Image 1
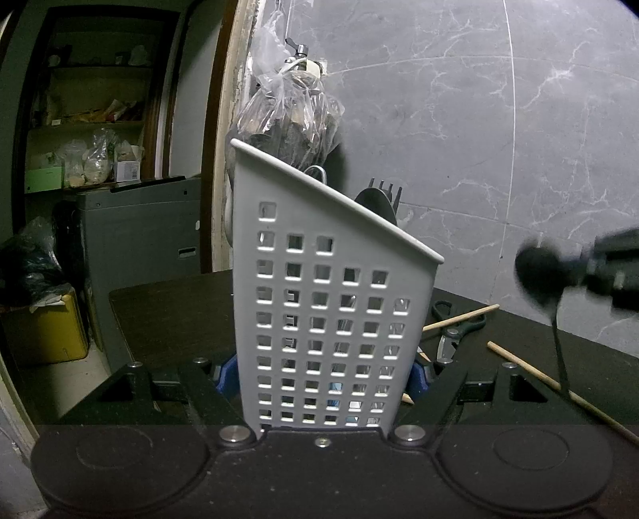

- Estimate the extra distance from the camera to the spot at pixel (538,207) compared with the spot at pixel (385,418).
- The distance from the camera to the spot at pixel (538,207) exceeds that to the spot at pixel (385,418) by 260 mm.
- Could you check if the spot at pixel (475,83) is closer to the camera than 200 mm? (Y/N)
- N.
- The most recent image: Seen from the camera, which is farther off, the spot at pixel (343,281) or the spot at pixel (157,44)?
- Of the pair the spot at pixel (343,281) and the spot at pixel (157,44), the one farther out is the spot at pixel (157,44).
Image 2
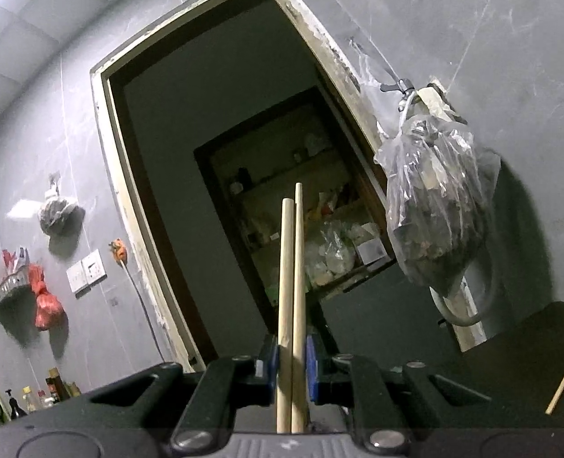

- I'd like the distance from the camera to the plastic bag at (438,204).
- The photo places the plastic bag at (438,204) at a depth of 451 mm.
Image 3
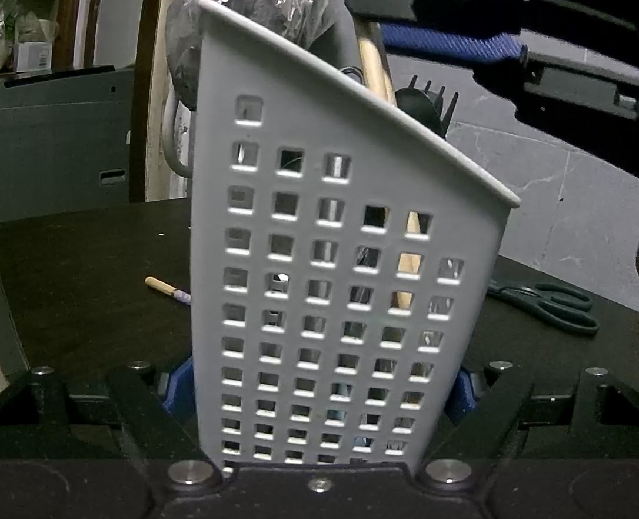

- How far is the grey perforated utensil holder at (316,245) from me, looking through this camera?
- Along the camera's viewing axis, the grey perforated utensil holder at (316,245) is 93 mm out.
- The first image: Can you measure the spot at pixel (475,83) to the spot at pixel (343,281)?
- The actual distance between the spot at pixel (475,83) and the spot at pixel (343,281) is close to 510 mm.
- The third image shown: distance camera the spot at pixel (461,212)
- The depth of the spot at pixel (461,212) is 86 mm.
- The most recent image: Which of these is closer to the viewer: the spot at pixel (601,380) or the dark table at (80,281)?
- Of the spot at pixel (601,380) and the dark table at (80,281), nearest the camera position is the spot at pixel (601,380).
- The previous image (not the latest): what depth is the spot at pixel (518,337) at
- The depth of the spot at pixel (518,337) is 389 mm.
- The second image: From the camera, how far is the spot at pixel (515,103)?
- The range from the camera to the spot at pixel (515,103) is 363 mm.
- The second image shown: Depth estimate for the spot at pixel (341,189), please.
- The estimated depth of the spot at pixel (341,189) from the camera is 2063 mm.
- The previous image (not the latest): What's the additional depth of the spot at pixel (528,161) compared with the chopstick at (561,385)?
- The extra depth of the spot at pixel (528,161) over the chopstick at (561,385) is 175 mm.
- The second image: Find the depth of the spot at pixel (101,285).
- Seen from the camera, the spot at pixel (101,285) lies at a depth of 909 mm.
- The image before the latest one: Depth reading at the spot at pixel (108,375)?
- The camera sees the spot at pixel (108,375) at a depth of 879 mm.
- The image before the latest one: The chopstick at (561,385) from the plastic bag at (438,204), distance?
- The distance separating the chopstick at (561,385) and the plastic bag at (438,204) is roughly 308 mm.
